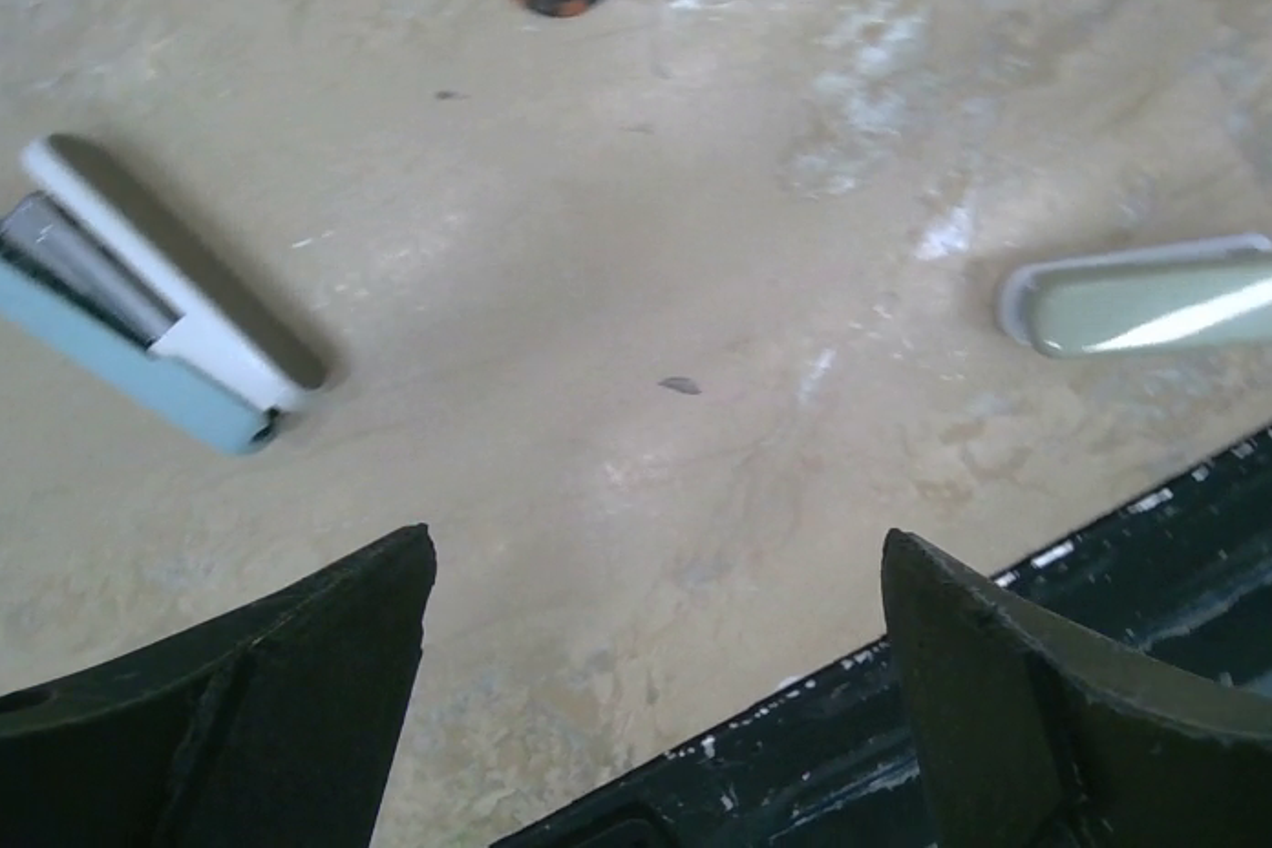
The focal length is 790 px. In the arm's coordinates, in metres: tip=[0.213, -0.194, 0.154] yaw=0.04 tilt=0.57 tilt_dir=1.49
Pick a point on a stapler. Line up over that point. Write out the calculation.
Stapler: pixel (86, 267)
Going straight down, the gripper lands at: (643, 372)
Offset right in the image ≈ -0.167 m
Offset up in the image ≈ 0.042 m
Image right, in the arm's axes = (cos(yaw), sin(yaw)) = (cos(0.04), sin(0.04)) = (0.999, 0.040)
Image up, in the arm's axes = (-sin(yaw), cos(yaw)) = (-0.040, 0.999)
Move = offset right * image right + offset up * image up = -0.167 * (0.999, 0.040) + 0.042 * (-0.040, 0.999) = (-0.169, 0.035) m
New position = tip + move = (0.213, -0.194) + (-0.169, 0.035) = (0.044, -0.159) m
Distance to move = sqrt((-0.169)^2 + 0.035^2) = 0.173 m
Lined up to begin with (within 0.02 m)? 0.173 >= 0.02, so no
